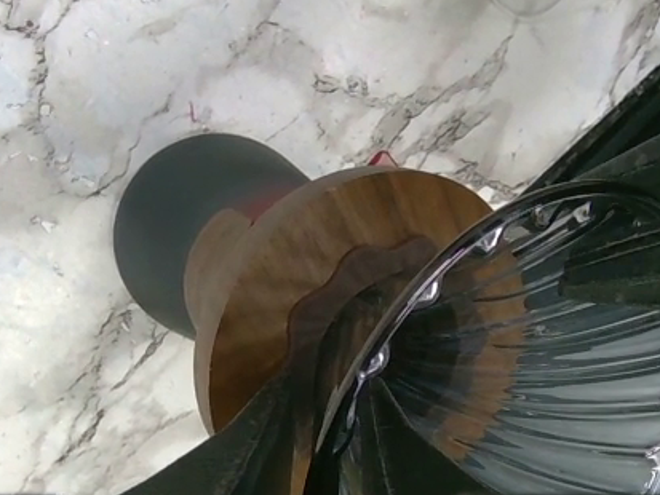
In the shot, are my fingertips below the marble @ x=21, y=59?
Yes.
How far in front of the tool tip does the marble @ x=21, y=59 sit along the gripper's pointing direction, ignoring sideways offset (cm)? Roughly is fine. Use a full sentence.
The marble @ x=21, y=59 lies ahead of the gripper tips, along the gripper axis, by 13cm.
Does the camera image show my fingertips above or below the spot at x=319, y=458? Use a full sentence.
In the camera image, the fingertips are above the spot at x=319, y=458.
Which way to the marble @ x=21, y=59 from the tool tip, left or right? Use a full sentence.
To line up with the marble @ x=21, y=59, the gripper must shift left.
